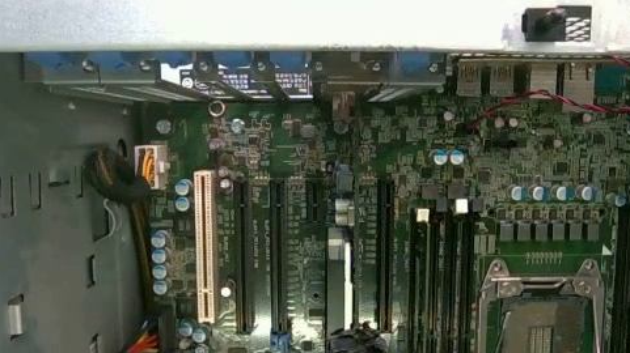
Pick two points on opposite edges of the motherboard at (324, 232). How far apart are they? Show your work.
Physical size ≈ 27.5 cm
Edges: (152, 228), (620, 239)
Size in pixels = √((620 - 152)² + (239 - 228)²) = 468 px
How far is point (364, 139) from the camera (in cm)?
29.5
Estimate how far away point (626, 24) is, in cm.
14.4
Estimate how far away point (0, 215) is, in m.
0.171
